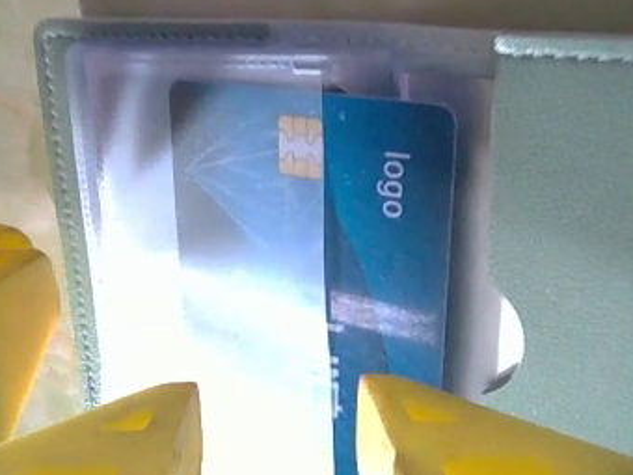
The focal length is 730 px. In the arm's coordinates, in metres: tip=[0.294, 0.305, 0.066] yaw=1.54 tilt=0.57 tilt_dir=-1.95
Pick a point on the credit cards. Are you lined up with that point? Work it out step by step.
Credit cards: pixel (382, 222)
Where the gripper would land: (400, 285)
Gap right in the picture: about -0.003 m
Gap up in the picture: about 0.011 m
Picture right, in the arm's axes = (cos(yaw), sin(yaw)) = (cos(1.54), sin(1.54)) = (0.031, 1.000)
Picture up, in the arm's axes = (-sin(yaw), cos(yaw)) = (-1.000, 0.031)
Move = gap right * picture right + gap up * picture up = -0.003 * (0.031, 1.000) + 0.011 * (-1.000, 0.031) = (-0.011, -0.003) m
Goal = tip + move = (0.294, 0.305) + (-0.011, -0.003) = (0.283, 0.302) m
Length of the move = sqrt((-0.011)^2 + (-0.003)^2) = 0.011 m
Lined up (within 0.02 m)? 0.011 < 0.02, so yes
